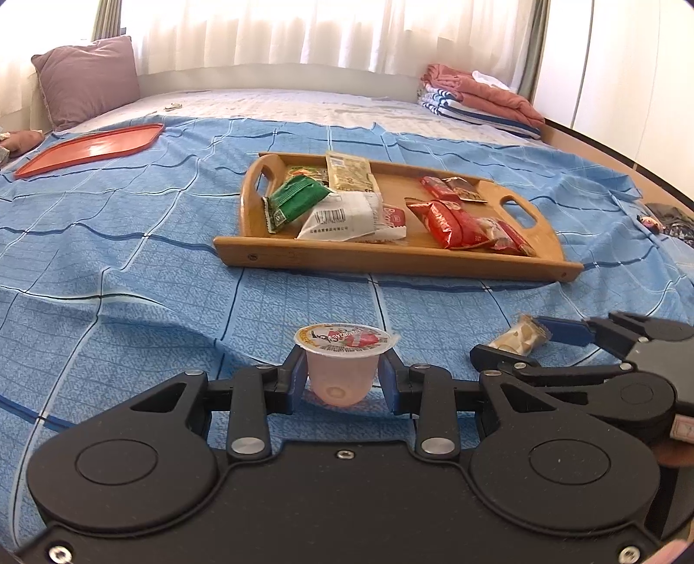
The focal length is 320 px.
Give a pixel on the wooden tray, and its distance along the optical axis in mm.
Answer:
(391, 256), 266 mm

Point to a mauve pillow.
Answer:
(87,80)

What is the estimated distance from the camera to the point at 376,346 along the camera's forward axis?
0.458ft

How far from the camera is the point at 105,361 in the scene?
6.13 inches

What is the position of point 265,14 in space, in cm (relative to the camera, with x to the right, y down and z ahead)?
(-39.8, -127.9, 118.3)

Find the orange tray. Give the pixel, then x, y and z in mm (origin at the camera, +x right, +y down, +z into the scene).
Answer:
[91,148], at (-569, -281, 518)

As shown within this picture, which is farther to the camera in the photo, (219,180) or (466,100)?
(466,100)

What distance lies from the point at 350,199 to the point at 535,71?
182.4cm

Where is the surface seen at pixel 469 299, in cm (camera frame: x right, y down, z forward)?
(10.6, 2.2, 26.4)

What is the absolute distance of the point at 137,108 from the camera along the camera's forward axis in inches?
39.99

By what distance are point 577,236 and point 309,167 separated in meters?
0.435

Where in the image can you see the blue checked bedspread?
[130, 260]

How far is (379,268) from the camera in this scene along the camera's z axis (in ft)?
0.890

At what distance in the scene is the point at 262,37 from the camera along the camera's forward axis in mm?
1257

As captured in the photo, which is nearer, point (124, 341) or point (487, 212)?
point (124, 341)

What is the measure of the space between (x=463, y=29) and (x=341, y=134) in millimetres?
1412

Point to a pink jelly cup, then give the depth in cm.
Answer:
[341,367], 13.1 cm

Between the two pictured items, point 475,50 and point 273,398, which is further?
point 475,50

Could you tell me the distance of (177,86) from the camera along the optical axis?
1.330m

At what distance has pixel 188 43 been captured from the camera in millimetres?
1196

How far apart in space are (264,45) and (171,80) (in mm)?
522

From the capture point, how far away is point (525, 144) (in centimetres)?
109.4
